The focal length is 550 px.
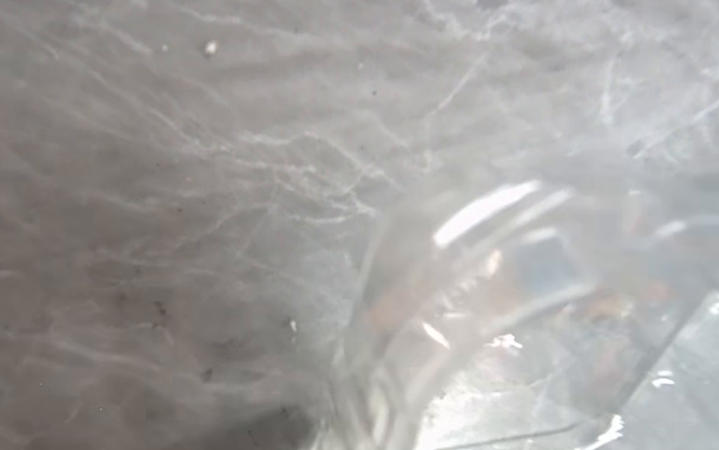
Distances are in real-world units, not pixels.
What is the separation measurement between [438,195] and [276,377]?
50 millimetres

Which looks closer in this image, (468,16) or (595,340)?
(468,16)

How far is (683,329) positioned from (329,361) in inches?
3.80

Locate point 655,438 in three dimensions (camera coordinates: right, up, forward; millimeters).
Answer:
(78, -54, 151)

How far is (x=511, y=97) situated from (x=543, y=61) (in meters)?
0.010

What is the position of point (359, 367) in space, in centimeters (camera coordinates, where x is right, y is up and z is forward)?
(0.0, -2.9, 11.8)

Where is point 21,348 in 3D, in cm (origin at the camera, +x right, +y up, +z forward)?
(-6.1, -2.1, 9.5)

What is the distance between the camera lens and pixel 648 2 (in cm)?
13.4

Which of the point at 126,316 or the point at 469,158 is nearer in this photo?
the point at 126,316

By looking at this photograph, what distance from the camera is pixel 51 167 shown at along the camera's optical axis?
0.094m

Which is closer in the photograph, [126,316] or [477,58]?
[126,316]

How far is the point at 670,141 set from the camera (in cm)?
14.1

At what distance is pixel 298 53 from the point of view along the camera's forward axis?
10.7cm

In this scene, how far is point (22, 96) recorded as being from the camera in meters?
0.092

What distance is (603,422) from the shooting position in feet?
0.472

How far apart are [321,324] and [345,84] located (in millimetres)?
45

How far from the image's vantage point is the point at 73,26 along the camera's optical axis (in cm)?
9.3

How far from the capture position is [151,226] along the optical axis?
101mm

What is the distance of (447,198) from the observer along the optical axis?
121 millimetres

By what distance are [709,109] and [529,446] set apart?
0.088 m

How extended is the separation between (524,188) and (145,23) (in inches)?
3.31
